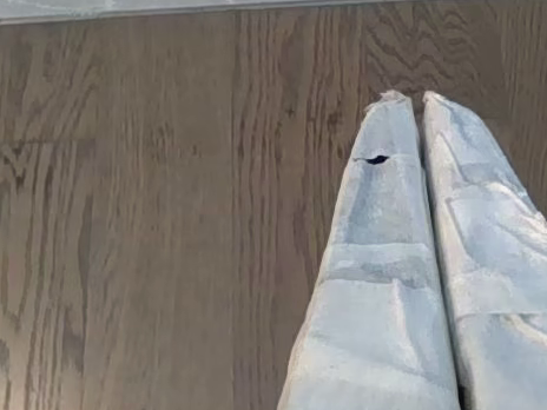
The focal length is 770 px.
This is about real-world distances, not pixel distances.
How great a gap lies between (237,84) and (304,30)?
0.086 meters

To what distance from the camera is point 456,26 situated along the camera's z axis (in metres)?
0.734

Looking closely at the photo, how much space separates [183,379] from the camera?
26.58 inches

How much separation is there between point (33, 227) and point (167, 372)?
184mm

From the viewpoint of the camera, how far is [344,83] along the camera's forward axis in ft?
2.399

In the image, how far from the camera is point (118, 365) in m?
0.684

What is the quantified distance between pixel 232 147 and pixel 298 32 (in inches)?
5.29

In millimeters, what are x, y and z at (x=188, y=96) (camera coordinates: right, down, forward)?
(-81, -105, 745)

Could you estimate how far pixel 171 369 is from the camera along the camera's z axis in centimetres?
67.9

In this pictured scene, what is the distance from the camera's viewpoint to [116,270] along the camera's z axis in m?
0.707

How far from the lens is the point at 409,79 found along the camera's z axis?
2.357ft

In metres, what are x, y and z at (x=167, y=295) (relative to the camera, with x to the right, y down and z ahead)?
(-0.092, 0.079, 0.696)

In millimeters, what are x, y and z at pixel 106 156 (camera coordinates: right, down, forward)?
(-155, -47, 737)

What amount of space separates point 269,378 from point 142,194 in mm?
204

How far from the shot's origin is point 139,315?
0.694 meters

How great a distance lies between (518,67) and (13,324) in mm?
519

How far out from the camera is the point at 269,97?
28.96 inches
